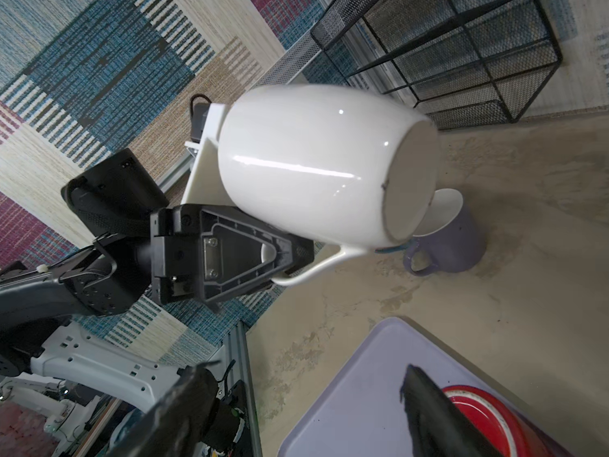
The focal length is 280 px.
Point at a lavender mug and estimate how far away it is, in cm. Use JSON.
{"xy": [448, 236], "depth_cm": 36.1}
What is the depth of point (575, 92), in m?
0.44
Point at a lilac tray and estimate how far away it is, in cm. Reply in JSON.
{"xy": [350, 433], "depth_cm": 35.3}
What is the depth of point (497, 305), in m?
0.33
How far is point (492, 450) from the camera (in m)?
0.06
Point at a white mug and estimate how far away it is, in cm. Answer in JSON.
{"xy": [328, 153], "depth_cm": 11.6}
